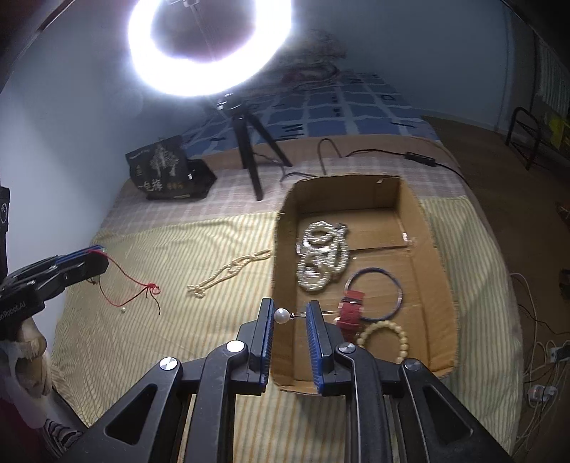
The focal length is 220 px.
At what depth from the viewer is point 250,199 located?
1.325 ft

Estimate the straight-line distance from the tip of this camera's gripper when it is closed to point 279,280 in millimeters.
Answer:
101

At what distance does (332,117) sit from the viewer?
603 millimetres

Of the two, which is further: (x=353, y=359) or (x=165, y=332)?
(x=165, y=332)

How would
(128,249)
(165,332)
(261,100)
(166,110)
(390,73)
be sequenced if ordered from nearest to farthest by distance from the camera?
(165,332)
(128,249)
(166,110)
(261,100)
(390,73)

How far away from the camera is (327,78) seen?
31.66 inches

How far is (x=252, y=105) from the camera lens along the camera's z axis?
842mm

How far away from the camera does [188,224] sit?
1.281 ft

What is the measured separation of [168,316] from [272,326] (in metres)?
0.264

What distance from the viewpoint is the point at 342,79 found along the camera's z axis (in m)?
0.940

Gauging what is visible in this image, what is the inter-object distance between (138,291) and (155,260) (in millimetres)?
70

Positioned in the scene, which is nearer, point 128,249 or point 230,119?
point 230,119

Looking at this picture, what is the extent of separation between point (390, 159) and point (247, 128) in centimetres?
29.3

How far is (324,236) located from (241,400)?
9.26 inches

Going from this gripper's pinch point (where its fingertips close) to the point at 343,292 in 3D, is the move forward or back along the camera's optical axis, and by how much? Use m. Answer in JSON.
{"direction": "forward", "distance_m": 0.126}

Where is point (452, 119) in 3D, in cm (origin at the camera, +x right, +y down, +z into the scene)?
(131.3, -101.4, 113.1)

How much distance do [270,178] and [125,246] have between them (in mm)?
369

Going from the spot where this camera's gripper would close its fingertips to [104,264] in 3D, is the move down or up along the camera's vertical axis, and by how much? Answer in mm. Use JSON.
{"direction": "up", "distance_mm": 23}

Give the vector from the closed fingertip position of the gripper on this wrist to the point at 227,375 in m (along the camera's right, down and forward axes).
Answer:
(-0.021, 0.007, -0.065)

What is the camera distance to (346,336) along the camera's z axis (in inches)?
6.96

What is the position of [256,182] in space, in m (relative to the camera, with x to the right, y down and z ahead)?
(-0.056, -0.121, 0.395)

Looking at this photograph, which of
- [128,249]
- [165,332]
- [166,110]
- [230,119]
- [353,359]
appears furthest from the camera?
[166,110]

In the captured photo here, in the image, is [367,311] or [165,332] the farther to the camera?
[165,332]

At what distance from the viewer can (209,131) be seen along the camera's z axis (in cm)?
75.1

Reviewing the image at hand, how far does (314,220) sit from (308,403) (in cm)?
24.9

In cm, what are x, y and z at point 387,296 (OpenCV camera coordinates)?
(12.0, 5.8, 23.8)

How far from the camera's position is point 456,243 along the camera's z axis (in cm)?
25.0
